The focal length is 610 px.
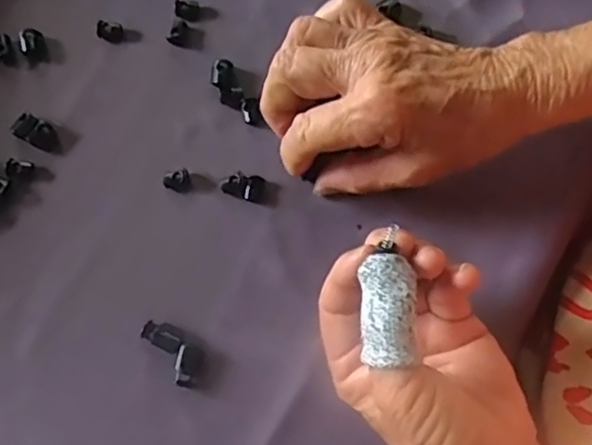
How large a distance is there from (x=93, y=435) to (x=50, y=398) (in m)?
0.029

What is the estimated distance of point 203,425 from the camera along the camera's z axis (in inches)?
12.09

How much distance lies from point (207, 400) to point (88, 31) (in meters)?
0.219

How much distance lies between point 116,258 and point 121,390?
67mm

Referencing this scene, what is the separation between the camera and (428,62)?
0.279 metres

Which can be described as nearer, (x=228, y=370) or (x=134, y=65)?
(x=228, y=370)

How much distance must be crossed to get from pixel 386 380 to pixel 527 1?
24.2 centimetres

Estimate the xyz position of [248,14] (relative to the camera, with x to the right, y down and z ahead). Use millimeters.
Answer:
(-28, -121, 359)

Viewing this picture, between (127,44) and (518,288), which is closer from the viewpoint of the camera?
(518,288)

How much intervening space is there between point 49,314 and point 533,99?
259 mm

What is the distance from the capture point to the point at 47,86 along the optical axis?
1.146 ft

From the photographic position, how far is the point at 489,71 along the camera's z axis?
0.910 feet

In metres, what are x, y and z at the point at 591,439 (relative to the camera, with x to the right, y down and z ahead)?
(0.131, 0.096, 0.272)

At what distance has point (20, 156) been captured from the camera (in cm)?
33.7

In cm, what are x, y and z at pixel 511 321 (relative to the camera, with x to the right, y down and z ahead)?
(11.0, 5.0, 31.2)

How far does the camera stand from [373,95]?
0.265 m

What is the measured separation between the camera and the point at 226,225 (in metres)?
0.327

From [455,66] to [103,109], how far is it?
0.193 m

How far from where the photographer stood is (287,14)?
359 millimetres

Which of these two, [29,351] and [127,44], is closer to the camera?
[29,351]

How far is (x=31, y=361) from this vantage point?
0.313 meters
